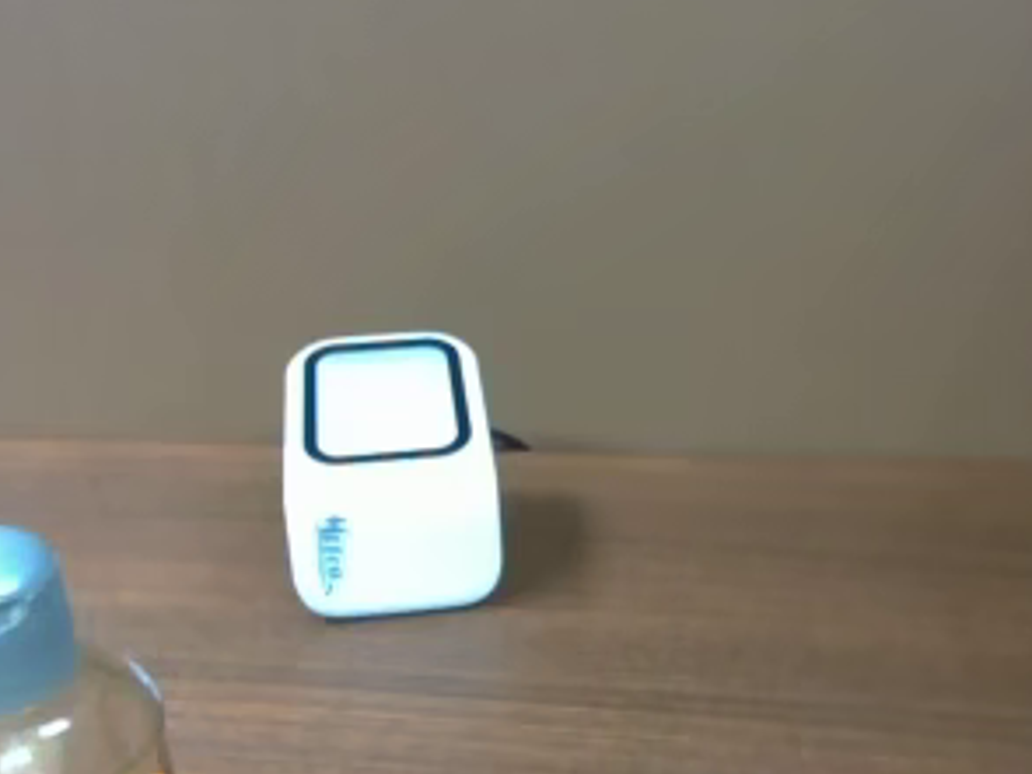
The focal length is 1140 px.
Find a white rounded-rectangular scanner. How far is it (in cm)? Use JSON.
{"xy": [386, 432], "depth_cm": 49.9}
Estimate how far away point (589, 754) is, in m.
0.41
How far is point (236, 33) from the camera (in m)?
0.57
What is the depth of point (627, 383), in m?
0.63
